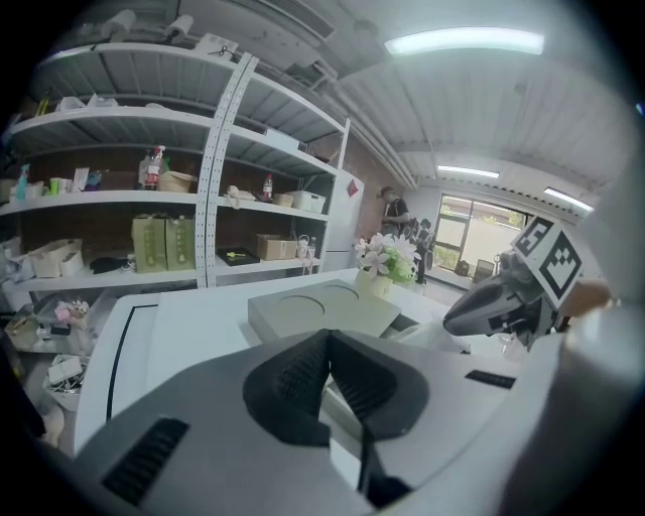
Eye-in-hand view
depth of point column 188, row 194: 23.0 in.
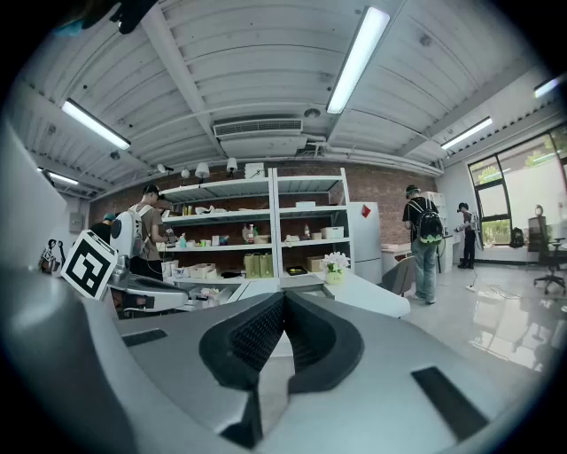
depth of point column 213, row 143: 73.0 in.
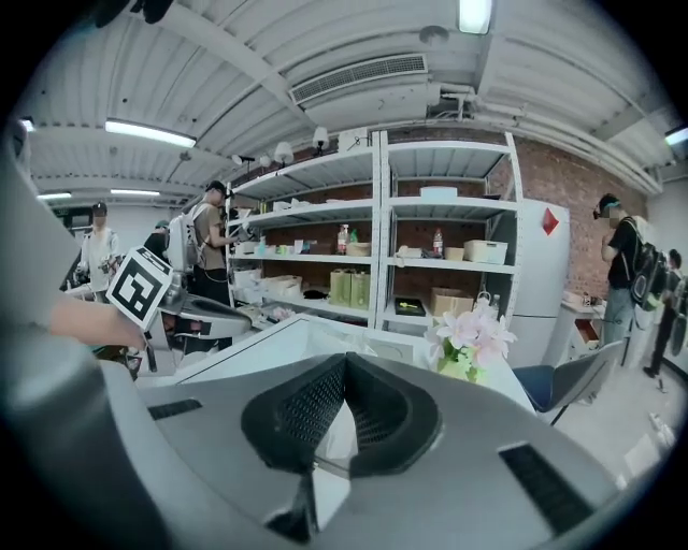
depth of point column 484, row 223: 50.9 in.
